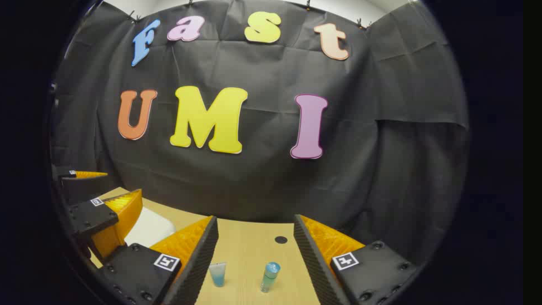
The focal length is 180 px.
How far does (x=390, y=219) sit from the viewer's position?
0.74 meters

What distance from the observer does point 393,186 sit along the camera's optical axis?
772mm

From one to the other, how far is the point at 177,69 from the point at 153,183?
663 millimetres

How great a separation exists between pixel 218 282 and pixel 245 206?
0.47 m

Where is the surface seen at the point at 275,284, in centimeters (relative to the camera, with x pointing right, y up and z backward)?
(2.7, -45.7, -42.1)

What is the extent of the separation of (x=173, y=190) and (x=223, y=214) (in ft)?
0.91

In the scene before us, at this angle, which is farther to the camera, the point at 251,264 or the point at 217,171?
the point at 217,171

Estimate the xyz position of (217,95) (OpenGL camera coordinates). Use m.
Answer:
(-0.231, 0.287, -0.746)

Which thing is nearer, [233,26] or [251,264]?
[251,264]

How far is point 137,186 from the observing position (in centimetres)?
76.2

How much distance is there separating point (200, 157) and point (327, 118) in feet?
1.98

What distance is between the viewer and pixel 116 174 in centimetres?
76.2

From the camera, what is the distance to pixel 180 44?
69.8 cm

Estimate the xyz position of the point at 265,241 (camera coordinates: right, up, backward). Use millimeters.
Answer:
(-13, -412, -671)

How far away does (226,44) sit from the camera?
0.73 m

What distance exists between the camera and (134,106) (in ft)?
2.34

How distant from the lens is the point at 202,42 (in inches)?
28.06

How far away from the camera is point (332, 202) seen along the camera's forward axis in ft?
2.80

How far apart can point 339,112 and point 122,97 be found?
44.37 inches

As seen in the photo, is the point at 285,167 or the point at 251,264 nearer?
the point at 251,264

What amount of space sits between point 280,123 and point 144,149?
2.195 ft
